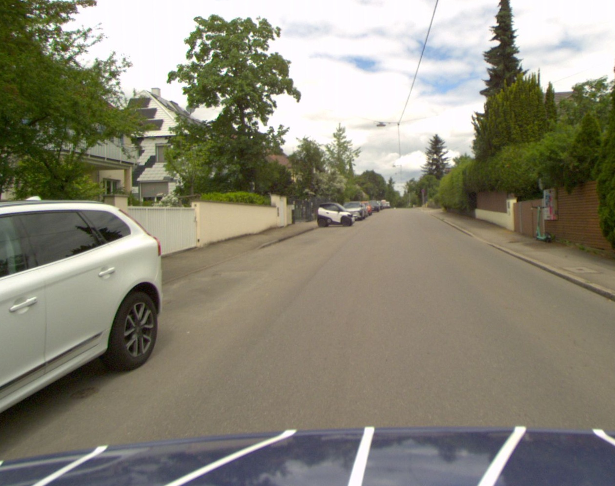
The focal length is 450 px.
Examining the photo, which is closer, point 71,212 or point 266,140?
point 71,212

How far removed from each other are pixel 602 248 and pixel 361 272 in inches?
251

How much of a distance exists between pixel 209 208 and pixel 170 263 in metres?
3.67

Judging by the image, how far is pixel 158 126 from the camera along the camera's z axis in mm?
36449

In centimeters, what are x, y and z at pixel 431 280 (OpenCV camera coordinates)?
(258, 76, 896)

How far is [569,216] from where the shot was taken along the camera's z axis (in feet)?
40.9

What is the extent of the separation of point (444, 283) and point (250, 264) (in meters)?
6.14

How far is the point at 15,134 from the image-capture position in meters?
8.13

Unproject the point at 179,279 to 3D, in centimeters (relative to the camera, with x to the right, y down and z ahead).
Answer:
(-286, 79, 1103)

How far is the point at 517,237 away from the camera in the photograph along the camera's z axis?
55.6 ft

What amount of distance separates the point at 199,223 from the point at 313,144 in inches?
1296

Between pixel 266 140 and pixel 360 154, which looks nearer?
pixel 266 140

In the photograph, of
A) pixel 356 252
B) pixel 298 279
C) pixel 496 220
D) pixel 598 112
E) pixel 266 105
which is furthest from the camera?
pixel 266 105

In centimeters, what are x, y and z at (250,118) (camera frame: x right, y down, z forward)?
(-308, -713, 2567)

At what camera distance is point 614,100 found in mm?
8610

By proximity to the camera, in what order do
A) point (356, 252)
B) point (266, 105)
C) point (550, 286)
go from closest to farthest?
point (550, 286) → point (356, 252) → point (266, 105)

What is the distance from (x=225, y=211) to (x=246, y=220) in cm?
257

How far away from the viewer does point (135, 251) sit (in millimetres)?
5117

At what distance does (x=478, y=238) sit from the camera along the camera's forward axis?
57.0ft

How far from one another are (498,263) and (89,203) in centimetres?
996

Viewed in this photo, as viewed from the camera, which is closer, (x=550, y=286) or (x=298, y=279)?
(x=550, y=286)

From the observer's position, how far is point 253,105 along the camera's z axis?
1001 inches

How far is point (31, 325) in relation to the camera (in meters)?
3.49
